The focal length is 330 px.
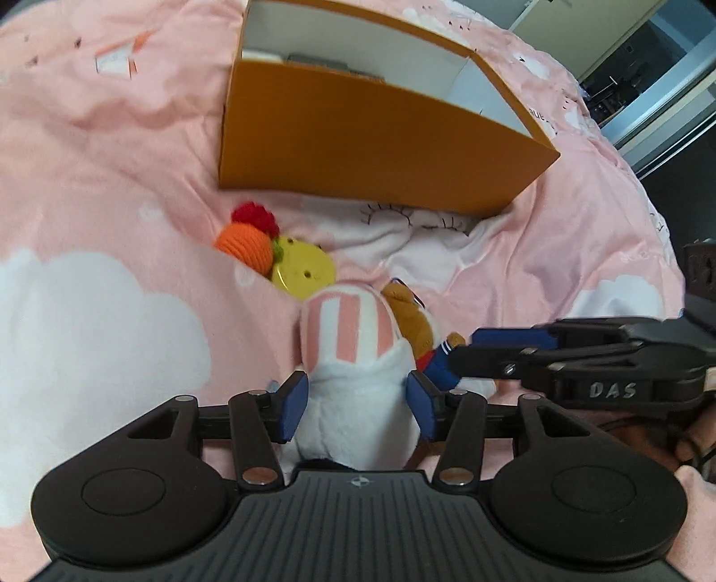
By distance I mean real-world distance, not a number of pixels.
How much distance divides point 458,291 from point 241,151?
217 millimetres

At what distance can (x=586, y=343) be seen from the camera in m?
0.16

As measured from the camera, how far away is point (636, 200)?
33.3 cm

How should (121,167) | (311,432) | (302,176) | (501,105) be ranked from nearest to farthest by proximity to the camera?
(311,432) < (121,167) < (302,176) < (501,105)

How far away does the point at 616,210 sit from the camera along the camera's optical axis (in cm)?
30.8

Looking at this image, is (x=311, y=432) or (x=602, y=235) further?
(x=602, y=235)

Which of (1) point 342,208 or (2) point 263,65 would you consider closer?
(2) point 263,65

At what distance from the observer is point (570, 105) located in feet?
2.23

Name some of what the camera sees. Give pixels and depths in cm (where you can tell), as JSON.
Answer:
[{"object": "pink blanket", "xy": [112, 179], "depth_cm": 13.5}, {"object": "white plush", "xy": [358, 381], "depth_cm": 13.0}, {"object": "orange knitted ball", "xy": [246, 246], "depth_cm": 18.9}, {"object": "glass door", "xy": [649, 76]}, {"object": "orange box", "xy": [372, 143], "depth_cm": 20.9}, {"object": "brown plush", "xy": [412, 309]}]

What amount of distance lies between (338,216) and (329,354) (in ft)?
0.49

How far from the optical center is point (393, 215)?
0.28 meters

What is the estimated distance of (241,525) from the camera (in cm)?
4.6

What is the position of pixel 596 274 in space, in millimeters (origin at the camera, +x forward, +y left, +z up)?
(295, -258, 28)

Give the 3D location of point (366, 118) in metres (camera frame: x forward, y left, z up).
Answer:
(0.185, -0.004, 0.113)

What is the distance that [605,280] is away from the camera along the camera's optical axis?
29.0cm

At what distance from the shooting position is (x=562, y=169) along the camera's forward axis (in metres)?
0.33

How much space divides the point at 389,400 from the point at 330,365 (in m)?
0.03

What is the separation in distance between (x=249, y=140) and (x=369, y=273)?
5.36 inches
